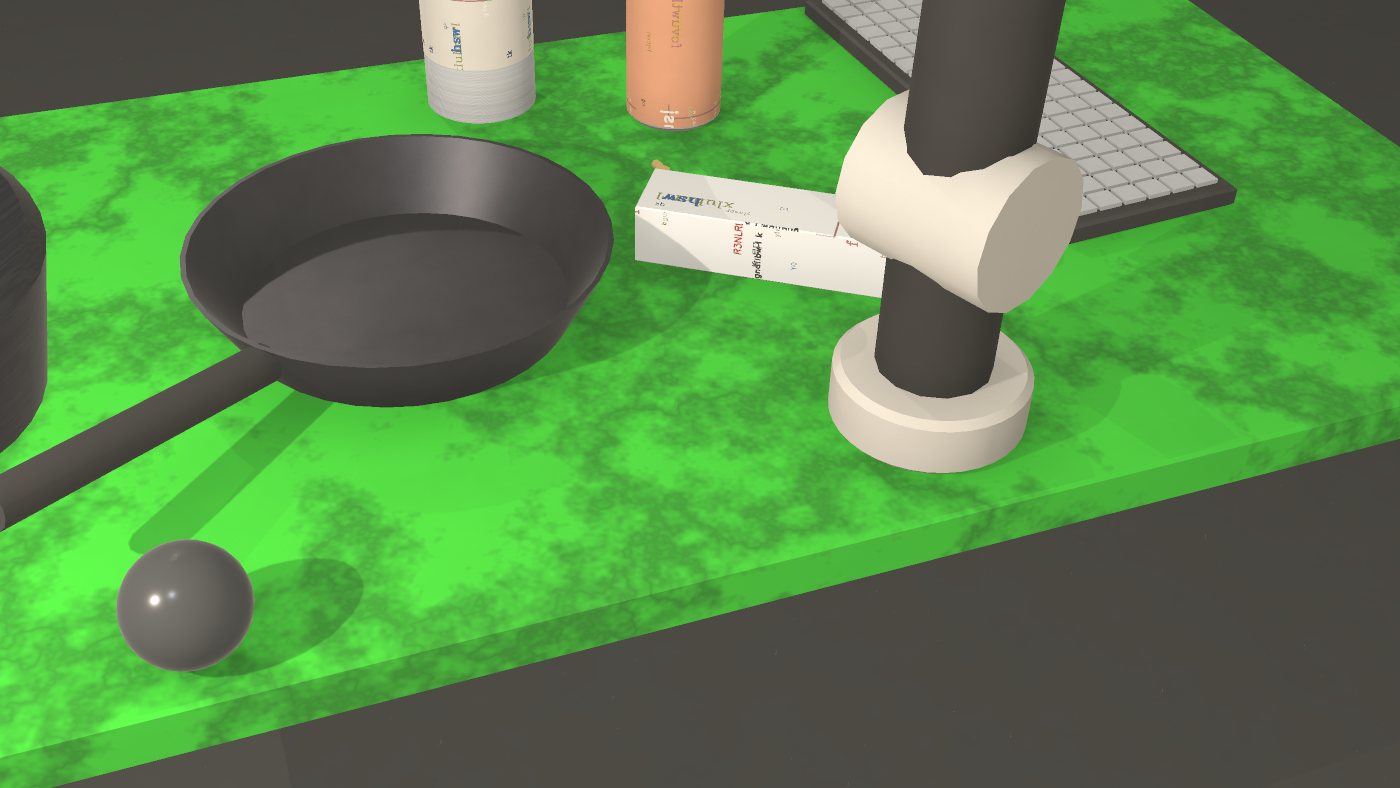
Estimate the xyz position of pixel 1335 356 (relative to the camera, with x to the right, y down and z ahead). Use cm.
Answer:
(36.3, -2.1, 88.2)

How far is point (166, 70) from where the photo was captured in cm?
240.7

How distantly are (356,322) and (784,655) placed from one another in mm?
739

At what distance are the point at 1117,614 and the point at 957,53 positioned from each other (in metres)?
1.00

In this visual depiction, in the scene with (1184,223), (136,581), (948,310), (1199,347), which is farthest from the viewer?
(1184,223)

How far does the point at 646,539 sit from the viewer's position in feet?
2.46

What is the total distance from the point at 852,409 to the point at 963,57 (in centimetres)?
19.8

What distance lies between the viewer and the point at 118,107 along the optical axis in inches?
42.18

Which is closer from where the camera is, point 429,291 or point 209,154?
point 429,291

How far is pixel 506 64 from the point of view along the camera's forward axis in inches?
41.25

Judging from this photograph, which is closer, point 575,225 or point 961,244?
point 961,244

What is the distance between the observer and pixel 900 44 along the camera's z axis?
45.23 inches

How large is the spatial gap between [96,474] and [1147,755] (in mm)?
1030

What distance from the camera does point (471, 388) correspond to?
82.5cm

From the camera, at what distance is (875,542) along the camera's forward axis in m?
0.76

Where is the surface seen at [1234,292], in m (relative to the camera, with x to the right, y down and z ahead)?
(0.322, -0.061, 0.930)

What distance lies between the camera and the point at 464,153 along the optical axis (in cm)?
96.1
